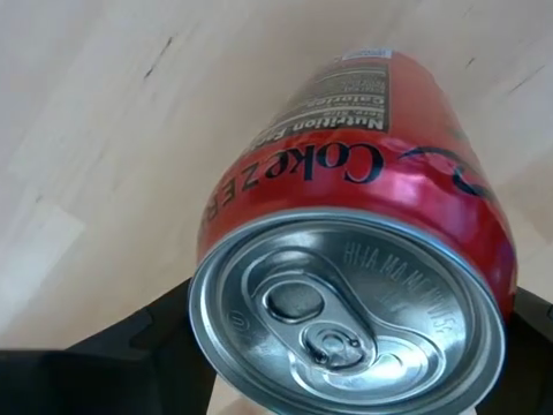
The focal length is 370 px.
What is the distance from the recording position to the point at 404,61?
142 millimetres

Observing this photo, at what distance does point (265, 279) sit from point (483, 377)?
0.146 ft

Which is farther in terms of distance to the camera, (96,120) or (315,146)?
(96,120)

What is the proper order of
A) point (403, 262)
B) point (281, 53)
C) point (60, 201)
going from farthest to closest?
point (60, 201) > point (281, 53) > point (403, 262)

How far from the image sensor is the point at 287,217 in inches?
2.40

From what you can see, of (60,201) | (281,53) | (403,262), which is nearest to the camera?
(403,262)

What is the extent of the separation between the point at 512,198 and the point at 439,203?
0.511 ft

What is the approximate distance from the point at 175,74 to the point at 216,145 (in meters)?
0.04

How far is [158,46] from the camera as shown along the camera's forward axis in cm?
16.4

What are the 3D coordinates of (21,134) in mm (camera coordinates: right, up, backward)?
(-122, 35, -182)

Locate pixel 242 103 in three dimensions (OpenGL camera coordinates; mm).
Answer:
(-15, 48, -172)

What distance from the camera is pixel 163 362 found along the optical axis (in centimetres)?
6.1

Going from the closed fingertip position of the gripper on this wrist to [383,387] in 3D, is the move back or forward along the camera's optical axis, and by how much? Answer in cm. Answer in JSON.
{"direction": "back", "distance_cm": 3.6}

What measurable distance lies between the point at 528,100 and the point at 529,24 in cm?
3.2

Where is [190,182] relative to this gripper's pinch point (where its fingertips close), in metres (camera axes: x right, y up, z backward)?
(-0.057, 0.033, -0.080)

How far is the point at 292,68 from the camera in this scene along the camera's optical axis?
0.541 feet

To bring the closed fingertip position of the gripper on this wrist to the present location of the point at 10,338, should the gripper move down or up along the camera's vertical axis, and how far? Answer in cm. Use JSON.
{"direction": "down", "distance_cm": 6.2}

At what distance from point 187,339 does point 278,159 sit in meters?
0.04

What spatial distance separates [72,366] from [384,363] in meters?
0.05

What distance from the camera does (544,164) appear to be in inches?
6.97

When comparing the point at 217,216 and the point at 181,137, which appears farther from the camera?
the point at 181,137

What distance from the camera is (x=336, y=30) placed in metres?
0.16

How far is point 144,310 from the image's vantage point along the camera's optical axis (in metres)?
0.07

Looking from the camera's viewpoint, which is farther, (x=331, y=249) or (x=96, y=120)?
(x=96, y=120)

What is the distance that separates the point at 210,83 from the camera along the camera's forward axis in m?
0.17

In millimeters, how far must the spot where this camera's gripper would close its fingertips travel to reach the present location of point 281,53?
103

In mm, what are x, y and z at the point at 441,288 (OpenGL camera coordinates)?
(28, -14, -62)
